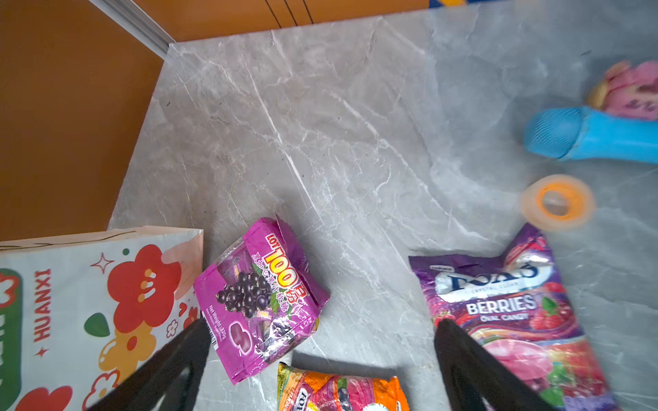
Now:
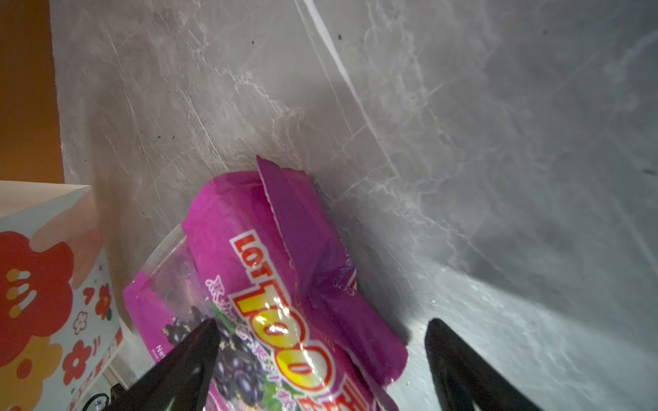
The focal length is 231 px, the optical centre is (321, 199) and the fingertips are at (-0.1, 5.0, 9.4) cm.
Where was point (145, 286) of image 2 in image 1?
[213, 270]
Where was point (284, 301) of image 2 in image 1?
[283, 253]
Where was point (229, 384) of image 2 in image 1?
[253, 305]
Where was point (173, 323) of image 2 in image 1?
[224, 289]
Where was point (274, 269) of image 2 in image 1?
[280, 244]
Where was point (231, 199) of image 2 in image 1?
[266, 224]
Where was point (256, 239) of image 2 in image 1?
[274, 236]
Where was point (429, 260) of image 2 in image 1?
[335, 255]
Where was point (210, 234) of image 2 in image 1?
[256, 237]
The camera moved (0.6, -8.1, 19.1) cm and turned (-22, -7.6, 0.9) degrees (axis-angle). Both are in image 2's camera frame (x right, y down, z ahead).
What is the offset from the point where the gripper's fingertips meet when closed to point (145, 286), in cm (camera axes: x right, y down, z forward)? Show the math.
Same point in image 1: (213, 270)
Lens distortion: small
Corrected for the turn = (213, 270) rotated by (22, 7.6, -0.9) degrees = (252, 179)
Disparity in x = 252 - 145 = 107 px
Pixels from centre = 252 - 321 = -69 px
Depth = (focal length × move right - pixels from centre × move ahead) / disparity = (231 × 0.6 - (-69) × 19.1) / 107 = (138.6 - (-1317.9)) / 107 = 1456.5 / 107 = 13.6 cm
Right of the camera ≈ -10.3 cm
Down from the camera ≈ 4.8 cm
Offset = (right, down, depth) - fingertips = (-10.3, 4.8, 13.6) - (-0.1, 5.0, 9.4) = (-10.2, -0.2, 4.2) cm
Is that point where the fingertips would close? no
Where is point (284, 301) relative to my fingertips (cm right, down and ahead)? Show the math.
Same point in image 1: (283, 253)
Lens distortion: small
Corrected for the turn = (283, 253) rotated by (22, 7.6, -0.9) degrees = (315, 163)
Disparity in y = 163 - 301 = -138 px
Pixels from centre = 163 - 199 = -36 px
Depth = (focal length × move down - pixels from centre × move ahead) / disparity = (231 × (-8.1) - (-36) × 19.1) / (-138) = (-1871.1 - (-687.6)) / (-138) = -1183.5 / (-138) = 8.6 cm
Right of the camera ≈ -1.3 cm
Down from the camera ≈ 3.5 cm
Offset = (right, down, depth) - fingertips = (-1.3, 3.5, 8.6) - (-0.1, 5.0, 9.4) = (-1.2, -1.5, -0.8) cm
Is that point where the fingertips would close? maybe
